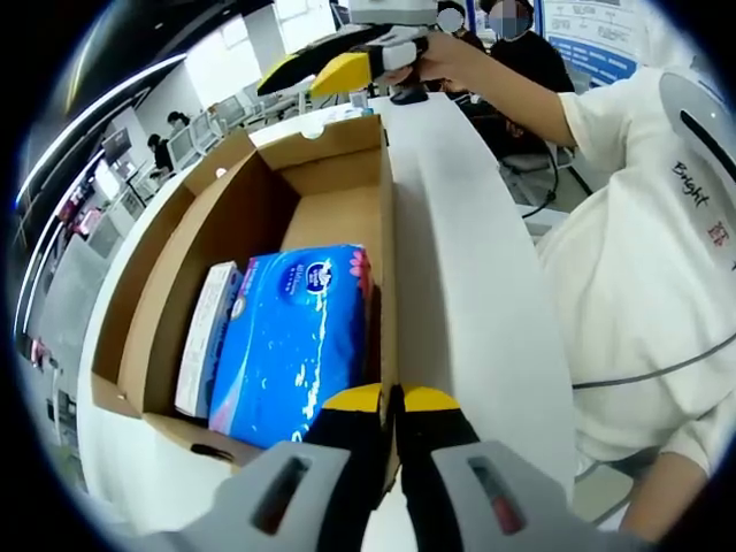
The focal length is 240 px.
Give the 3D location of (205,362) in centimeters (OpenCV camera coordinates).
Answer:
(-11.8, 5.5, 12.0)

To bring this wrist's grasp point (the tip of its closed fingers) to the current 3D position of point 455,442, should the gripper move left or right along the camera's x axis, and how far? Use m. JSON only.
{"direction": "right", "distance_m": 0.024}

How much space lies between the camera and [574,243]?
20.2 centimetres

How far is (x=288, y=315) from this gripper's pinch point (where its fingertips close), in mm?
62

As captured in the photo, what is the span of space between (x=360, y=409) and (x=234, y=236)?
0.20 metres

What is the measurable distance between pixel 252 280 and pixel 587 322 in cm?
27.7

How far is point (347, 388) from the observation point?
0.11 m

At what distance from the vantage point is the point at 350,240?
0.778ft

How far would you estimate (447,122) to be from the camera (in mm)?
386

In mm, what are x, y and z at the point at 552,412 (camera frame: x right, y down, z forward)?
(124, 98, 127)

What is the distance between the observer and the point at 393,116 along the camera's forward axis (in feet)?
1.43

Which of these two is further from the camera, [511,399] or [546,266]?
[546,266]

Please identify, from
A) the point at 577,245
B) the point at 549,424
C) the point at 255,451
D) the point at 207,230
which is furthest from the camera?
the point at 577,245

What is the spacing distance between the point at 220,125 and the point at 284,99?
3.815 ft

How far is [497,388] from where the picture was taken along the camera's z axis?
14.8 centimetres

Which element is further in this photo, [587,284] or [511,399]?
[587,284]

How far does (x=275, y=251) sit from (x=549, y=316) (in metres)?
0.28

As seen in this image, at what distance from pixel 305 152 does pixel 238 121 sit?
166.08 inches

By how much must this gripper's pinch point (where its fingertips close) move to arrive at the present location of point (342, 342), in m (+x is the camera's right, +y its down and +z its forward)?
(-0.020, -0.017, 0.001)

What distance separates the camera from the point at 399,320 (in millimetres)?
191

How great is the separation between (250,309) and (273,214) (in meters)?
0.16

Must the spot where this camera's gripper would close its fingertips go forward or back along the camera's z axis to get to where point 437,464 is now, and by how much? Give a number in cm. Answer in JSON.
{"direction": "back", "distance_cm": 7.5}

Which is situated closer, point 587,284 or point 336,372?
point 336,372

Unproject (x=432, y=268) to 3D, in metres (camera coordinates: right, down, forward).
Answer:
(0.043, -0.010, 0.212)

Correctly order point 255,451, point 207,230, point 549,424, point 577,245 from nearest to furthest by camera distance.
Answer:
point 255,451
point 549,424
point 207,230
point 577,245

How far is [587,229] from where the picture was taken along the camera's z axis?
202 millimetres

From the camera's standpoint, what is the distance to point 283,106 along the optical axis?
100.34 inches
